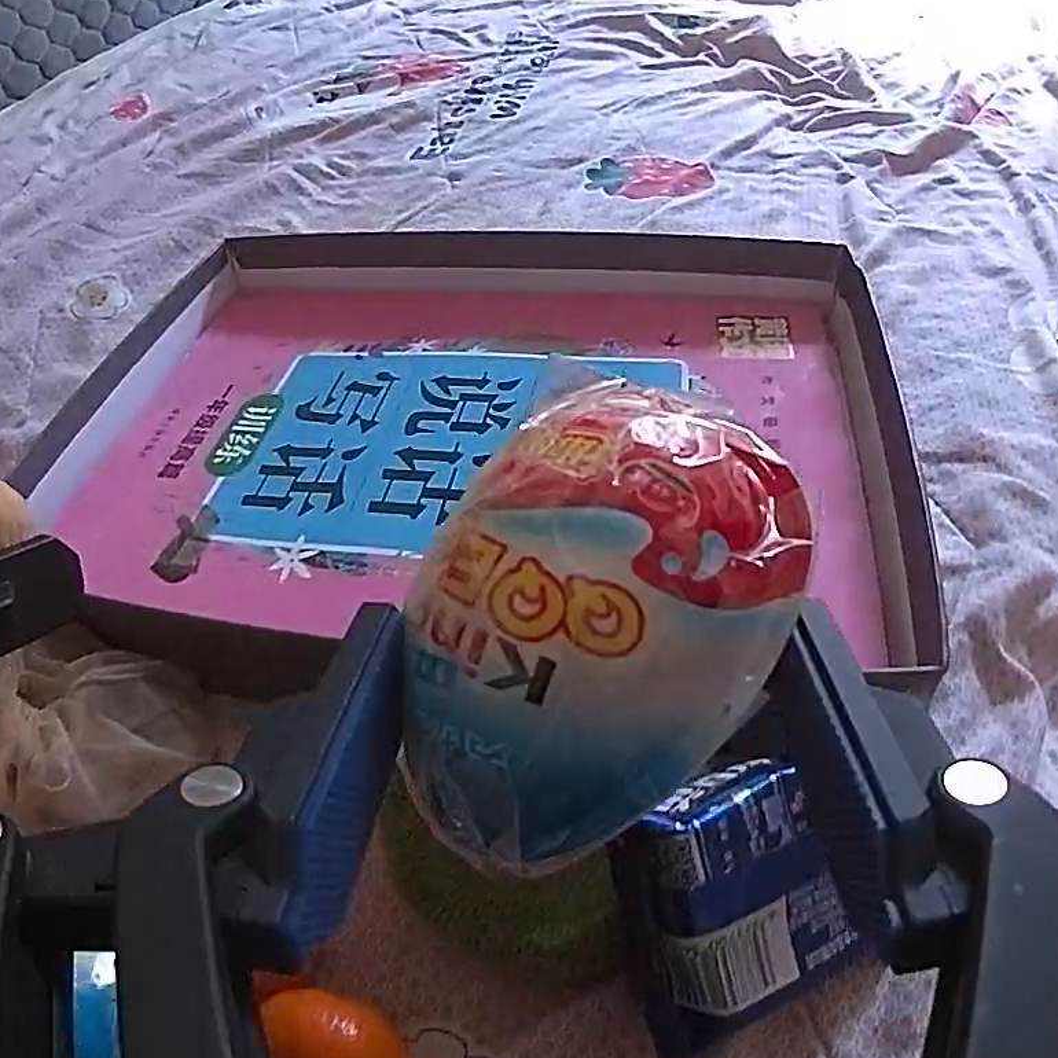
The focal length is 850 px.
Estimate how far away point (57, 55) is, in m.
0.82
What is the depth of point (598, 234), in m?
0.37
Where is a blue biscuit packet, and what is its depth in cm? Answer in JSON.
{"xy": [723, 877], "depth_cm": 14.0}
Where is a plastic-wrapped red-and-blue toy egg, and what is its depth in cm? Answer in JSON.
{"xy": [608, 598], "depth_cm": 9.3}
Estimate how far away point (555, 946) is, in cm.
15.1
